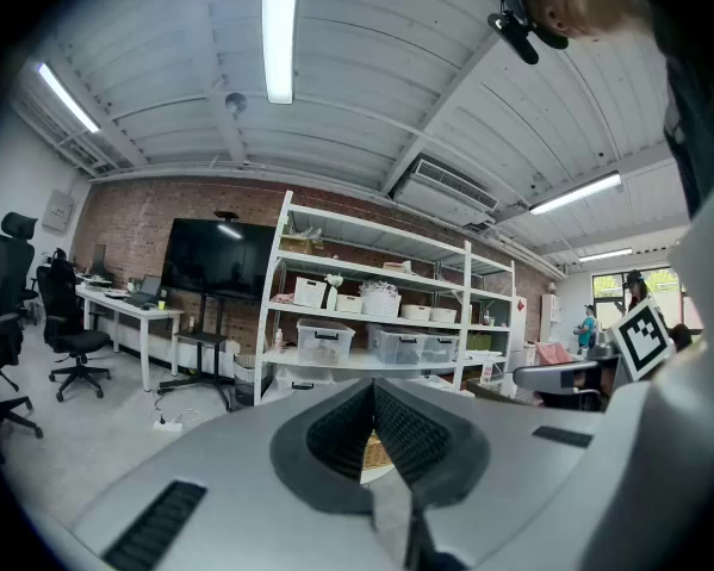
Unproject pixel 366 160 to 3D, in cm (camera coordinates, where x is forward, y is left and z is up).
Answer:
(203.1, -10.6, 159.1)

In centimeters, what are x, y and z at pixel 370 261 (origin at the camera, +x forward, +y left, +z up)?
(224.6, -16.4, 30.1)

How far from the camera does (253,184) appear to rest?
1.992 meters

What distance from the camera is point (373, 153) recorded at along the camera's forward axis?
1892mm

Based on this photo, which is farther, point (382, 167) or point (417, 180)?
point (382, 167)

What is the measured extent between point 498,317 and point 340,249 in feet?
8.252

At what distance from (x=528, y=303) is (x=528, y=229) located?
5.761 feet

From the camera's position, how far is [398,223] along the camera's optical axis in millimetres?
2433

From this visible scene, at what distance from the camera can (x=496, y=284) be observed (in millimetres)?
2857

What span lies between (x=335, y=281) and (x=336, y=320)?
725mm

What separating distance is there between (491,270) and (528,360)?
1.853 m

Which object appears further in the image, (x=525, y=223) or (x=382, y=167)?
(x=525, y=223)

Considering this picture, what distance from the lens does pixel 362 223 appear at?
1.592m

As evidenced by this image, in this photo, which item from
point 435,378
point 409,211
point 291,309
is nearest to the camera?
point 291,309

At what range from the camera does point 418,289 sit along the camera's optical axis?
7.386 ft

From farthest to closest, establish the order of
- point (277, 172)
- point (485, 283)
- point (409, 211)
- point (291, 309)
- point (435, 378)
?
1. point (485, 283)
2. point (409, 211)
3. point (277, 172)
4. point (435, 378)
5. point (291, 309)

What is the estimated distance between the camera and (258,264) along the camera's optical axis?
153.7 cm

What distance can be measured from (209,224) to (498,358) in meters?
3.727

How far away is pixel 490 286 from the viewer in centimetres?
280.9

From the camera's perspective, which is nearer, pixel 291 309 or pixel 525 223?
pixel 291 309

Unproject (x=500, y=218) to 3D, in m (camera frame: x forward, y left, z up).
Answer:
(2.422, -2.374, 1.146)

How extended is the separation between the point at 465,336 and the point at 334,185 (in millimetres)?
2377

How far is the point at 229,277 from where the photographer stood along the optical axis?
1471 mm
